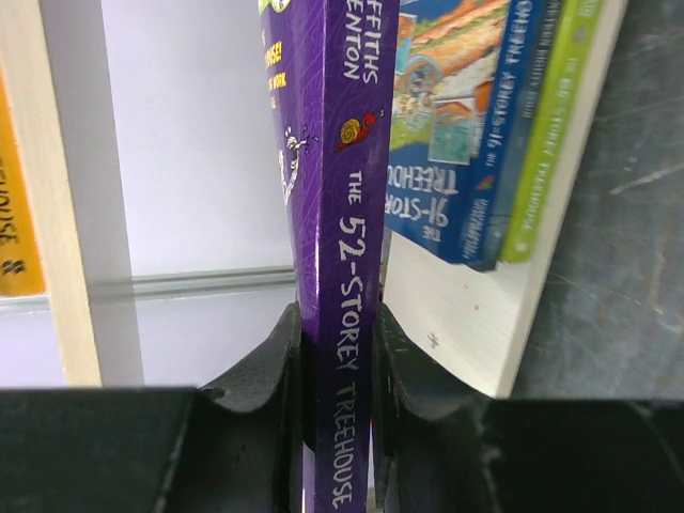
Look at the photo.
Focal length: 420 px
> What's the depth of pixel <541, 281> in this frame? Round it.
0.30 meters.
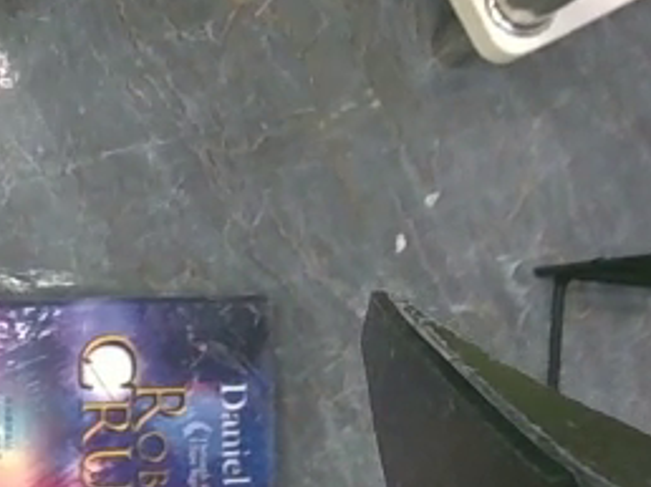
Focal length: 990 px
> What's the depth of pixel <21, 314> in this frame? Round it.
0.39 meters.
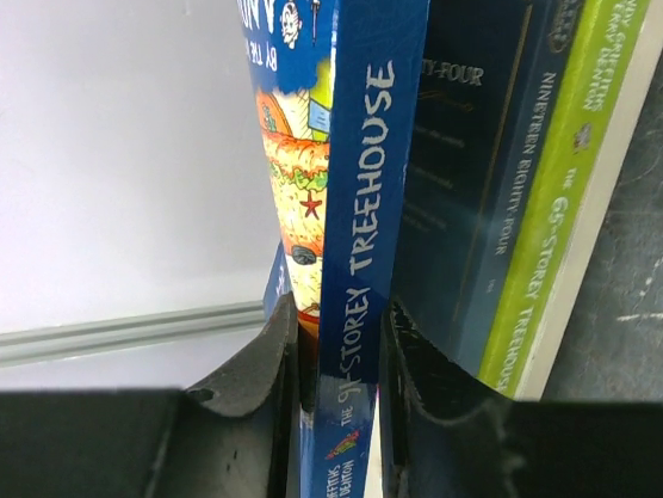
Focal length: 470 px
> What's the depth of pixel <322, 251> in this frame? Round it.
0.10 meters.
